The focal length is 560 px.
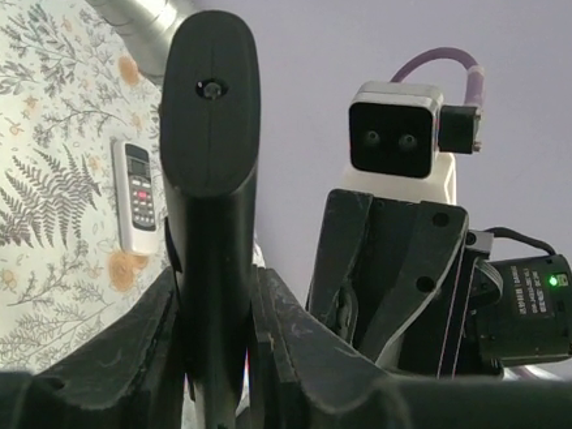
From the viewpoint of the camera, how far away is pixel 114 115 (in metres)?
0.656

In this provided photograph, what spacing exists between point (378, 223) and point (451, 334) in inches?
2.36

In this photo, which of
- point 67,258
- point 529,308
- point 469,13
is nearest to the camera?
point 529,308

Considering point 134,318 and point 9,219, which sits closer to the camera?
point 134,318

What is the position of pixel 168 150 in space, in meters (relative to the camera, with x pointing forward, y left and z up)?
(0.074, 0.016, 0.009)

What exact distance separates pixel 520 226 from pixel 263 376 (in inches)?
32.66

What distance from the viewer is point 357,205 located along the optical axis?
26.8 centimetres

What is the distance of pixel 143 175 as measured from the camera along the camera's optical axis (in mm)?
657

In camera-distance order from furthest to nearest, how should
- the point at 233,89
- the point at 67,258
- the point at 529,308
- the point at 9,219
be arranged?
the point at 67,258, the point at 9,219, the point at 529,308, the point at 233,89

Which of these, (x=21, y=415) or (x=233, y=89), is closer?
(x=21, y=415)

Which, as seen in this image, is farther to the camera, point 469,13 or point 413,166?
point 469,13

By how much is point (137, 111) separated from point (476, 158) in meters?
0.490

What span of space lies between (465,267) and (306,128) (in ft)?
2.212

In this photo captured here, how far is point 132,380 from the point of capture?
0.235 ft

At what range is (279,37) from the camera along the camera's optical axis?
911 millimetres

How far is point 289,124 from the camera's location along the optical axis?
0.929 m

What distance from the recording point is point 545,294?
1.040 feet

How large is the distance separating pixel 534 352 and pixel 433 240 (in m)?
0.117

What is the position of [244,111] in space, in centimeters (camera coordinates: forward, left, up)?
(7.8, 0.6, 1.4)

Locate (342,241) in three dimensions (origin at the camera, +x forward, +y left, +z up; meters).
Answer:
(0.260, -0.025, -0.012)

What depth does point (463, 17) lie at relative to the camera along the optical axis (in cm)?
82.0

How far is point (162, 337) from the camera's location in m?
0.092

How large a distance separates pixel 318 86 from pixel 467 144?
0.648 m
